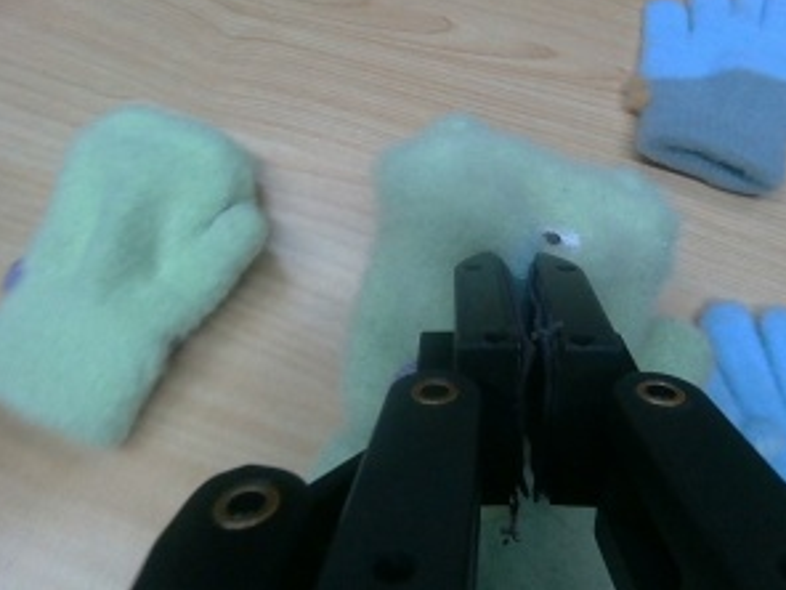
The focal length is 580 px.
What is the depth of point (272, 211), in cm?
21.7
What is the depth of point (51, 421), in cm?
16.2
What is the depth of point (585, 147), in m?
0.238
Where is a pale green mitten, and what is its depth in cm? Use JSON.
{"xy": [150, 237], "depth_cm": 18.6}
